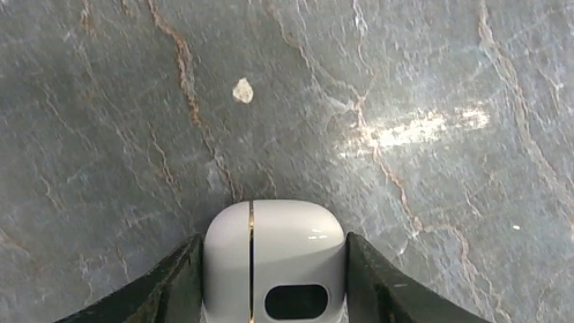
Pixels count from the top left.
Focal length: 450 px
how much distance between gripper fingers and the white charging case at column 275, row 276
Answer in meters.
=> 0.016 m
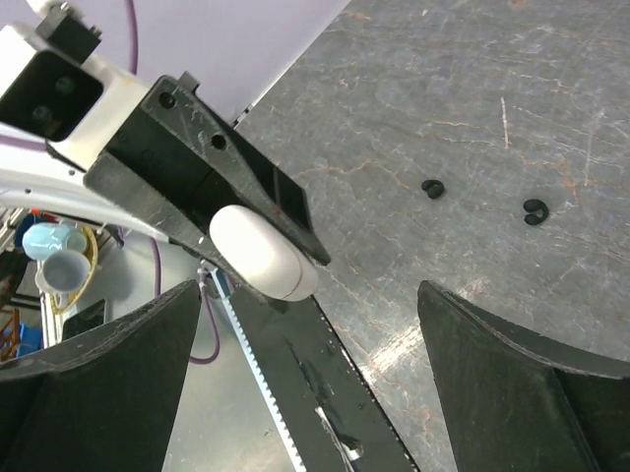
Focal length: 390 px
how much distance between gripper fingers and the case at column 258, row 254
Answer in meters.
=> 0.027 m
